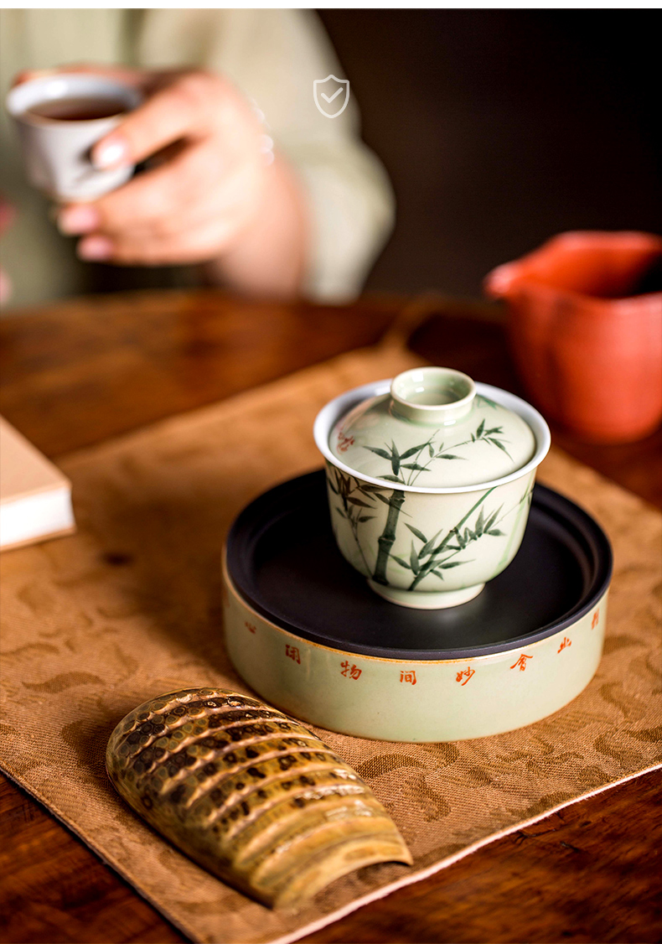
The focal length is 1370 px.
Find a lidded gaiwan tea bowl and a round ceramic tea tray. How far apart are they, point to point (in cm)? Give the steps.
Lidded gaiwan tea bowl: at (429, 482), depth: about 52.4 cm
Round ceramic tea tray: at (405, 647), depth: about 55.5 cm
Gap in the image plane: about 6.8 cm
Depth gap = 55.5 - 52.4 = 3.1 cm
Straight-line distance = sqrt(gap in the image plane^2 + depth gap^2) = sqrt(6.8^2 + 3.1^2) = 7.5 cm
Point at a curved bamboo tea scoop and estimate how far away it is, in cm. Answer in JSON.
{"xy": [250, 793], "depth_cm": 48.0}
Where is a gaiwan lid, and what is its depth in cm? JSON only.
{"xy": [433, 433], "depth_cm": 53.4}
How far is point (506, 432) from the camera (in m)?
0.541
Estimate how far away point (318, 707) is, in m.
0.550
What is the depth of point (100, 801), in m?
0.518
